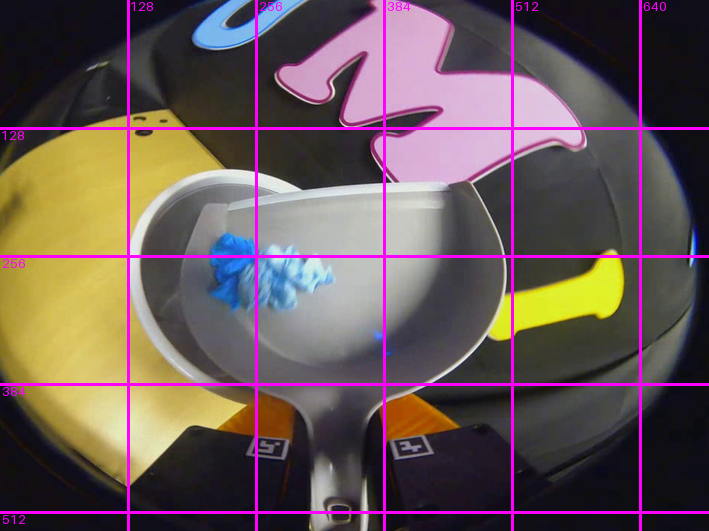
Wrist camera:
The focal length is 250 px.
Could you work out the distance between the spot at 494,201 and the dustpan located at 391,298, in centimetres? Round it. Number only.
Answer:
23
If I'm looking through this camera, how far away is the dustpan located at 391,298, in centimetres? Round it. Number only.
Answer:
16
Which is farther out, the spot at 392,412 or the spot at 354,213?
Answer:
spot at 354,213
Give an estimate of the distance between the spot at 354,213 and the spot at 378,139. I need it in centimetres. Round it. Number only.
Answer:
19
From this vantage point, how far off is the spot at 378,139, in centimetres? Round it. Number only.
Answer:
28
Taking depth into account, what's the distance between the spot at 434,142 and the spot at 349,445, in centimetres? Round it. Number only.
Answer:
33
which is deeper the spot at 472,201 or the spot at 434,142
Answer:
spot at 434,142
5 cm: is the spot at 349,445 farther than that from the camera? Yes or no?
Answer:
yes
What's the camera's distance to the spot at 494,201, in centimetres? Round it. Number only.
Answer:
27
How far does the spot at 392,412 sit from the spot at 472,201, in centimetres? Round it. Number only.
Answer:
16
